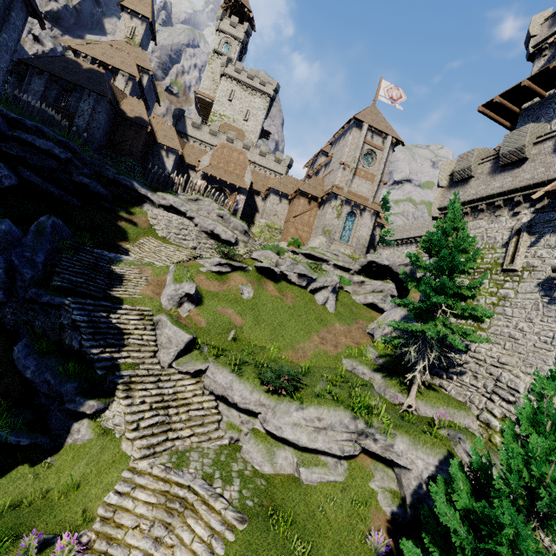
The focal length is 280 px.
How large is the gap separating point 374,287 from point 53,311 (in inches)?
961

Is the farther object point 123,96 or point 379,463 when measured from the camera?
point 123,96

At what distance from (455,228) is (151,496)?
16.7m

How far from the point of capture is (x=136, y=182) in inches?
926

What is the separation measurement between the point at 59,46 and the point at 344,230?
287 ft

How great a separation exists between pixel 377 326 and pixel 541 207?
455 inches

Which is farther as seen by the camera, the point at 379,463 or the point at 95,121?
the point at 95,121

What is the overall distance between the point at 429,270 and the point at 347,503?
404 inches

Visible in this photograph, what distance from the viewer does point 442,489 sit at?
5.82 m

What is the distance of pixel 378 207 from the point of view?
33.1 m

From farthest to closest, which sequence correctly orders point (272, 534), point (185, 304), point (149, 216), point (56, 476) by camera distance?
1. point (149, 216)
2. point (185, 304)
3. point (56, 476)
4. point (272, 534)

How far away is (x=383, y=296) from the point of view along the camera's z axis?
26.6 m

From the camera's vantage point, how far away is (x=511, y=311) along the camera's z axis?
13539 mm

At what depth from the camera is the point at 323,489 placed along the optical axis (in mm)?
9562

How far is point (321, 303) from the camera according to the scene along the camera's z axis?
22.5m

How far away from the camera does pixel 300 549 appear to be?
7.63 m

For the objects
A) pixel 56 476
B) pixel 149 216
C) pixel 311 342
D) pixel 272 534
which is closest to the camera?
pixel 272 534

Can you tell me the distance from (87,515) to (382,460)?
9881 millimetres

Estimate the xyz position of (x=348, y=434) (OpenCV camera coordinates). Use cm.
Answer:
(264, 584, 1035)

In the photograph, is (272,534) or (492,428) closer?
(272,534)

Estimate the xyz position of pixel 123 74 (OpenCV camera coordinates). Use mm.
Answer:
(-16961, -22408, 30578)

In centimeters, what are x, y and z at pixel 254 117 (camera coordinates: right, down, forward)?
(-455, -3167, 5494)

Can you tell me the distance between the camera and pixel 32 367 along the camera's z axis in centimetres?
1080
